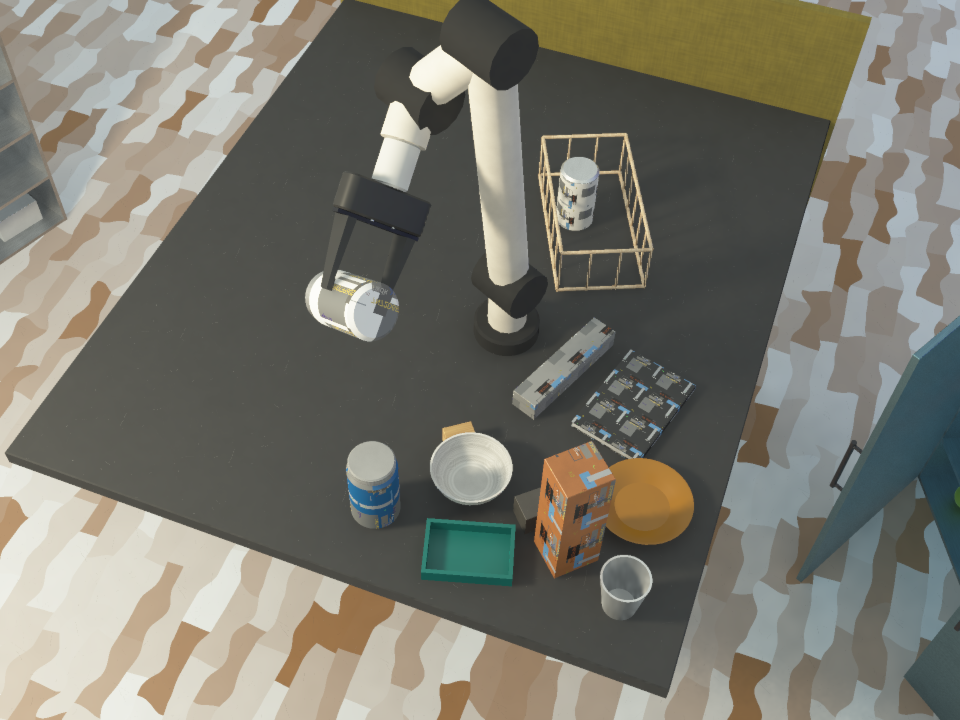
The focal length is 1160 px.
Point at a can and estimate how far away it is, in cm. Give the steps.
Location: (577, 193)
Endpoints: (571, 230), (582, 157)
Size in pixels = √((582 − 571)² + (230 − 157)²) = 74 px
Physical size ≈ 13.1 cm
Depth = focal length × physical size / size in pixels = 1160 × 13.1 / 74 = 205.4 cm
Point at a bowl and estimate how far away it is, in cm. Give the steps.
Location: (471, 468)
Endpoints: (444, 495), (497, 441)
Size in pixels = √((497 − 444)² + (495 − 441)²) = 76 px
Physical size ≈ 11.4 cm
Depth = focal length × physical size / size in pixels = 1160 × 11.4 / 76 = 174.0 cm
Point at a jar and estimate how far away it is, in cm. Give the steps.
Location: (373, 484)
Endpoints: (348, 487), (398, 482)
Size in pixels = √((398 − 348)² + (487 − 482)²) = 50 px
Physical size ≈ 6.9 cm
Depth = focal length × physical size / size in pixels = 1160 × 6.9 / 50 = 160.1 cm
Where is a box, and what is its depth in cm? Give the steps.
Location: (573, 508)
Endpoints: (539, 505), (607, 513)
Size in pixels = √((607 − 539)² + (513 − 505)²) = 68 px
Physical size ≈ 9.1 cm
Depth = focal length × physical size / size in pixels = 1160 × 9.1 / 68 = 155.2 cm
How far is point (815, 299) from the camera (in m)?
3.075
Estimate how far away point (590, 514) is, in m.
1.529
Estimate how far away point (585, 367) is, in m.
1.852
